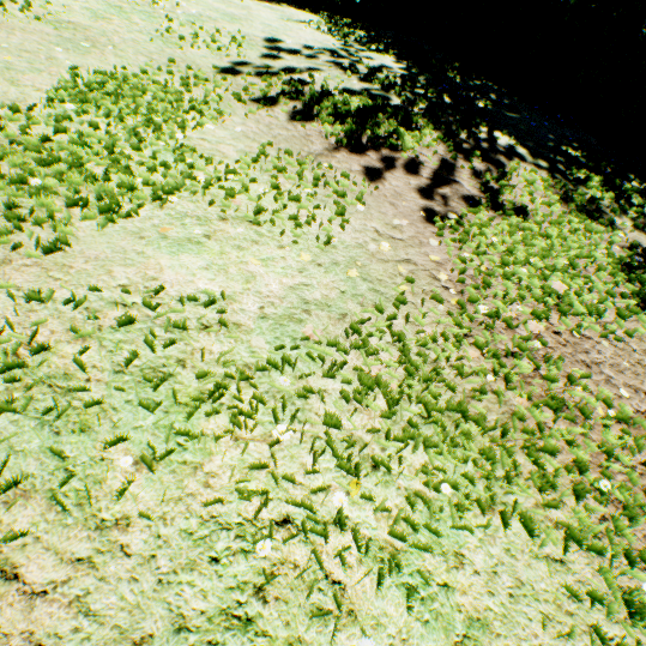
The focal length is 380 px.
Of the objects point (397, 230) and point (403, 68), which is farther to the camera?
point (403, 68)

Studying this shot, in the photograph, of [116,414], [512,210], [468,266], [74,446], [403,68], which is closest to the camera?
[74,446]

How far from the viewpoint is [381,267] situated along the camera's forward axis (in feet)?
10.7

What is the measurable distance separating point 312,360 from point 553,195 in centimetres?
452

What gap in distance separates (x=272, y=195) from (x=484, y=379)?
8.32 feet

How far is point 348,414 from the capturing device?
90.9 inches

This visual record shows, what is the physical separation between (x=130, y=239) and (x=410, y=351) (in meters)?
2.20

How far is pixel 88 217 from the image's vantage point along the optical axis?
284 cm

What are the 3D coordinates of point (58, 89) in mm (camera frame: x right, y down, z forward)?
(-2888, -2574, 4256)

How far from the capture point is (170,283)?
266cm

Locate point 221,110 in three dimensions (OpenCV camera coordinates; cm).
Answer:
(-127, -268, 477)

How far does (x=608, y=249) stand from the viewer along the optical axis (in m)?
4.19

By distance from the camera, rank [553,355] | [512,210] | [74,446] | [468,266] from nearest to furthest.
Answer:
[74,446], [553,355], [468,266], [512,210]

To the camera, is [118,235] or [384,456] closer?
[384,456]

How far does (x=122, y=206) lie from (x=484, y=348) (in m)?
2.98

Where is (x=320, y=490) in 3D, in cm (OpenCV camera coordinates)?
(0, 85, 201)

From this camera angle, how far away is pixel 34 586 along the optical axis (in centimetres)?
158

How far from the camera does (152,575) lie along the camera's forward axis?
1.68 metres

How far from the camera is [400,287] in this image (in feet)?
10.2

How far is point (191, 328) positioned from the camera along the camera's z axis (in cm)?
246

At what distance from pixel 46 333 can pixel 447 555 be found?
2407mm

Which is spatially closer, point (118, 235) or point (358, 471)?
point (358, 471)

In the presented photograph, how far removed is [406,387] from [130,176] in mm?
2923
